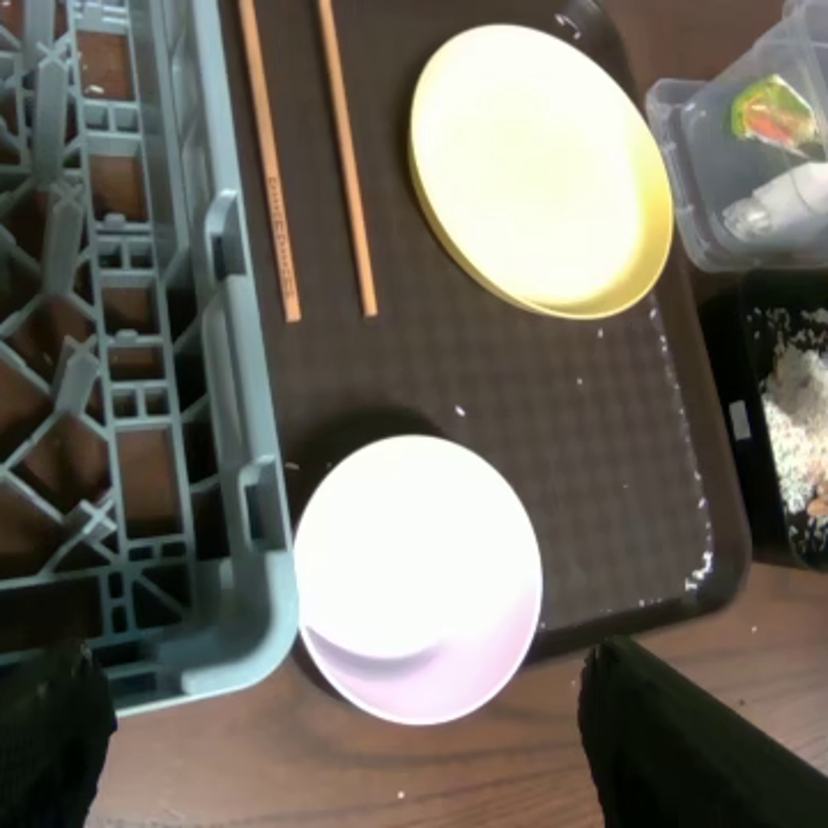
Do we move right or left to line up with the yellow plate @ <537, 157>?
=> right
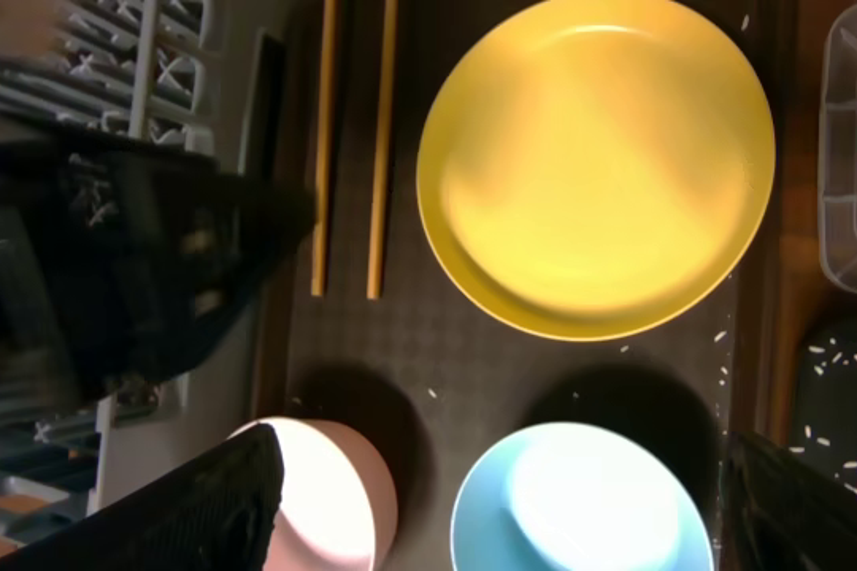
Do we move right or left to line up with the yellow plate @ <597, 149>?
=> right
